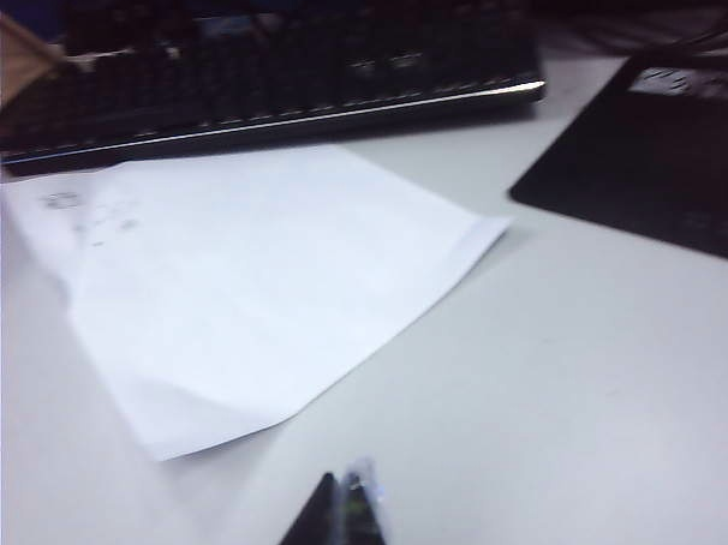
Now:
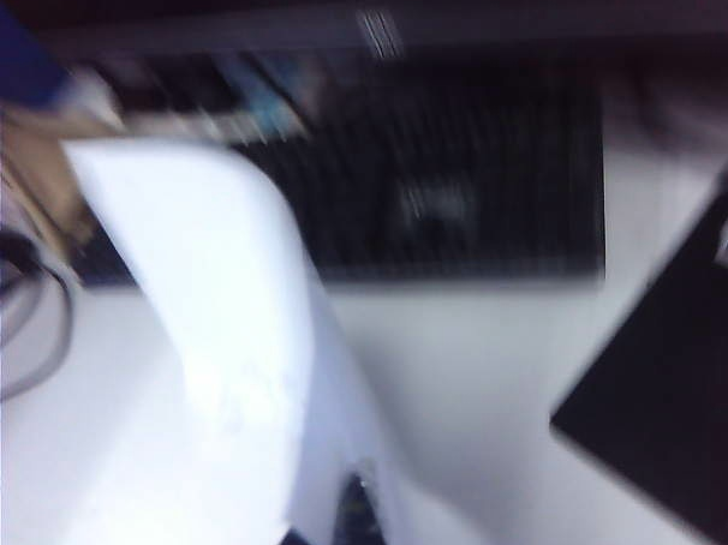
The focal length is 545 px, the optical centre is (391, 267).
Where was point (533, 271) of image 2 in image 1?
[483, 87]
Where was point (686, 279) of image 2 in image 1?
[613, 106]
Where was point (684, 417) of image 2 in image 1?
[628, 180]
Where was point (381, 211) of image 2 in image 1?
[337, 68]
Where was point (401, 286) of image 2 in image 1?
[356, 135]
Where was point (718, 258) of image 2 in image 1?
[637, 92]
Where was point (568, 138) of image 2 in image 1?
[505, 4]
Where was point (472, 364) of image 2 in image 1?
[429, 177]
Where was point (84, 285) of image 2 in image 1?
[10, 166]
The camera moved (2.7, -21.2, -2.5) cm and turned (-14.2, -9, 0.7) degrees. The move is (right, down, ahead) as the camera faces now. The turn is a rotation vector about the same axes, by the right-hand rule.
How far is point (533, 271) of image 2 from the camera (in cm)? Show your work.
Same point in image 1: (483, 87)
Lens distortion: small
With the camera's turn undone = (483, 87) rotated by (14.2, 9, -0.7) degrees = (589, -95)
Disparity in y = -95 - 271 = -366 px
Pixels from centre = -95 - 267 = -362 px
Depth = (focal length * move down - pixels from centre * move ahead) / disparity = (545 * (-21.2) - (-362) * (-2.5)) / (-366) = (-11554 - 905) / (-366) = -12459 / (-366) = 34.0 cm
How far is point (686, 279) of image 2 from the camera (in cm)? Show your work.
Same point in image 1: (613, 106)
Lens distortion: small
With the camera's turn undone = (613, 106) rotated by (14.2, 9, -0.7) degrees = (753, -84)
Disparity in y = -84 - 279 = -363 px
Pixels from centre = -84 - 267 = -351 px
Depth = (focal length * move down - pixels from centre * move ahead) / disparity = (545 * (-21.2) - (-351) * (-2.5)) / (-363) = (-11554 - 877.5) / (-363) = -12431.5 / (-363) = 34.2 cm
